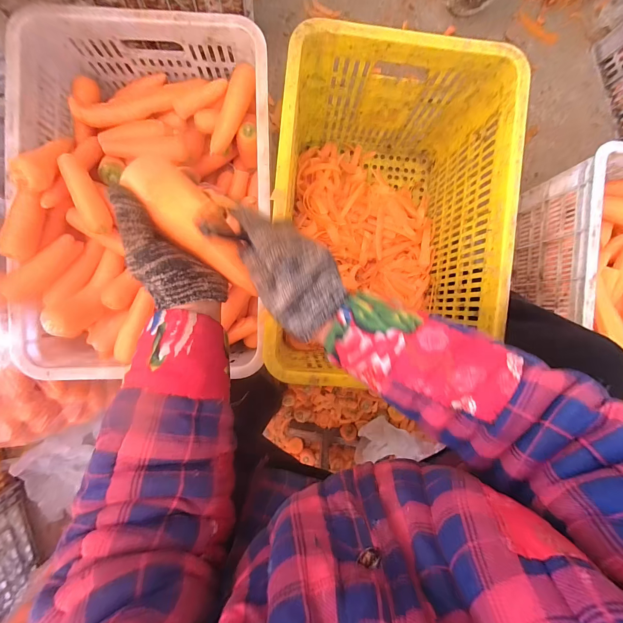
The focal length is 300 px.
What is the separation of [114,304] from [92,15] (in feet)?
1.353

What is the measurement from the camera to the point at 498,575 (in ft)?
0.458

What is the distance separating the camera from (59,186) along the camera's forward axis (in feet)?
1.402

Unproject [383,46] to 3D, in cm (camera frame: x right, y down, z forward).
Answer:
(10.7, -39.7, 44.2)

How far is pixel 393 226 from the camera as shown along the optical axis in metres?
0.651

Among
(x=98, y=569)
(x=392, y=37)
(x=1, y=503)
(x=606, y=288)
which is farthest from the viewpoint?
(x=1, y=503)

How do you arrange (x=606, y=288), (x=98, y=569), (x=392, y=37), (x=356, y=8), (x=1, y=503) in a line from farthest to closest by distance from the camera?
1. (x=356, y=8)
2. (x=1, y=503)
3. (x=606, y=288)
4. (x=392, y=37)
5. (x=98, y=569)

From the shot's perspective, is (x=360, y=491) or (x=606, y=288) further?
(x=606, y=288)

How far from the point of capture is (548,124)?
0.746 meters

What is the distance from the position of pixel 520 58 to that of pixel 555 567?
0.619 metres

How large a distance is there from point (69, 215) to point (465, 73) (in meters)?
0.657

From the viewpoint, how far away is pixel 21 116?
427mm

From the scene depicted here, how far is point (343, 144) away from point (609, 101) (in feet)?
2.287

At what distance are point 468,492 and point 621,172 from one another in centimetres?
68.8

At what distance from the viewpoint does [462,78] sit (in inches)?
19.38

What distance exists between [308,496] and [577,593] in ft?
0.526

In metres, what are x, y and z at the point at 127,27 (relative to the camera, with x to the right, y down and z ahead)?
(-0.271, -0.418, 0.434)

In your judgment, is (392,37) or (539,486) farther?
(392,37)

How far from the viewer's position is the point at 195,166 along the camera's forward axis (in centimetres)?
53.9

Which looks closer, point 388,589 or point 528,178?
point 388,589

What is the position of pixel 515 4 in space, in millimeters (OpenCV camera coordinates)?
(503, -758, 730)

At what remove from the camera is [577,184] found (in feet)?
1.700

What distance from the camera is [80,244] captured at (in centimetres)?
44.1
